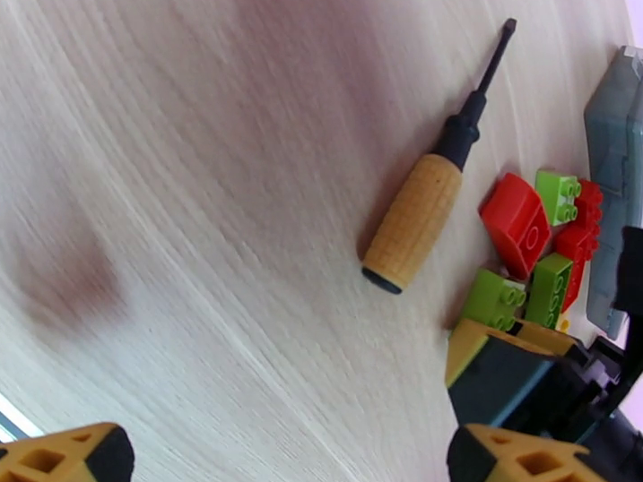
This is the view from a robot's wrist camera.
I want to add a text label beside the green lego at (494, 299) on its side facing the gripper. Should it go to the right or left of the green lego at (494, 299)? Left
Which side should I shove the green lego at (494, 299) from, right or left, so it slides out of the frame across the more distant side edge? Right
